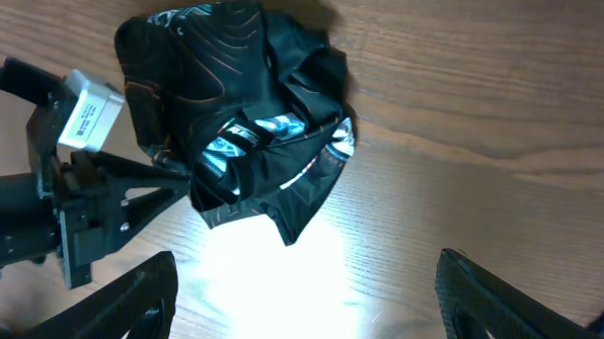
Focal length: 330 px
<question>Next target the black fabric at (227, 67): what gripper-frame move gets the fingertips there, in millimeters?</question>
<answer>left: 67, up: 24 and forward: 216</answer>
